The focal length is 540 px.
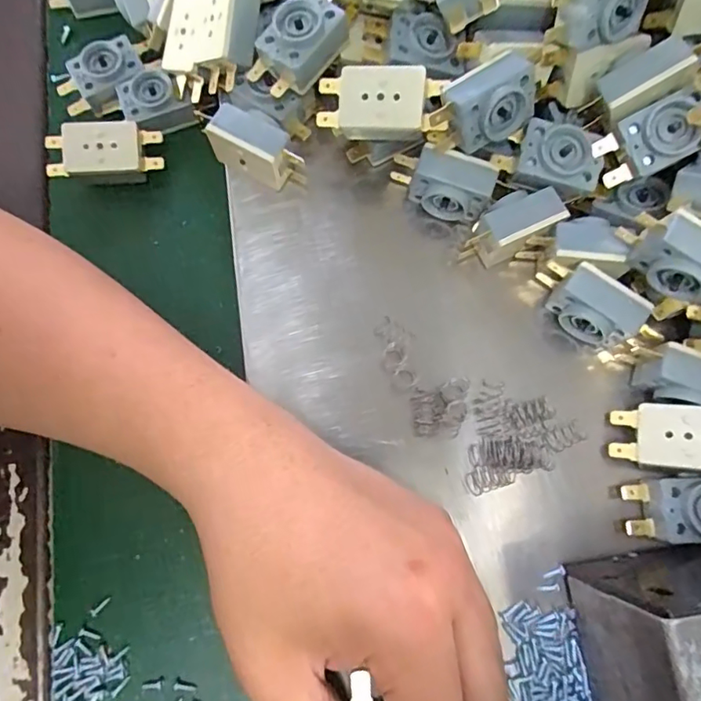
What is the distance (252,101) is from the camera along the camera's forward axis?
258 mm

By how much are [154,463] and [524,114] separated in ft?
0.694

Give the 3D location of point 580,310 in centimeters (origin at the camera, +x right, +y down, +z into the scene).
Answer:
(10.2, -1.8, 24.1)

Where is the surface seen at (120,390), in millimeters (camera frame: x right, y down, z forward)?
(-83, 14, 195)

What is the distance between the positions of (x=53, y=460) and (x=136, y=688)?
0.110m

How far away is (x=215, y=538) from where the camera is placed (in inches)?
7.14

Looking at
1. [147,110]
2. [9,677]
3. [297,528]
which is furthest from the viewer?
[147,110]

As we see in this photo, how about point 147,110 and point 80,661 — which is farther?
point 147,110

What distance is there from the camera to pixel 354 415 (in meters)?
0.245

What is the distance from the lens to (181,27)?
10.56 inches

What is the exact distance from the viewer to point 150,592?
0.824 feet

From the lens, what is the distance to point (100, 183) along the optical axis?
0.945ft

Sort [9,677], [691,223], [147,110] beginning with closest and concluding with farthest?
1. [691,223]
2. [9,677]
3. [147,110]

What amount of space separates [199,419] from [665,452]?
0.626 feet

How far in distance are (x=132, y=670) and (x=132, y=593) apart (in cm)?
3.2

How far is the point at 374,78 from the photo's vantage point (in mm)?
233

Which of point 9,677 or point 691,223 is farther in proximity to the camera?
point 9,677

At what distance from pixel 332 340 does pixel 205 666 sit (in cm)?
15.8

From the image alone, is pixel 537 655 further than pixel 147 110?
No

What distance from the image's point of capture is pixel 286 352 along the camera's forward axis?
252 millimetres

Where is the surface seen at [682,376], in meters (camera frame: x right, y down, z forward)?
(0.141, 0.011, 0.230)

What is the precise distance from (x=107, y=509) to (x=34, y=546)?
37mm

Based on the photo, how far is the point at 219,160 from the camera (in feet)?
0.883
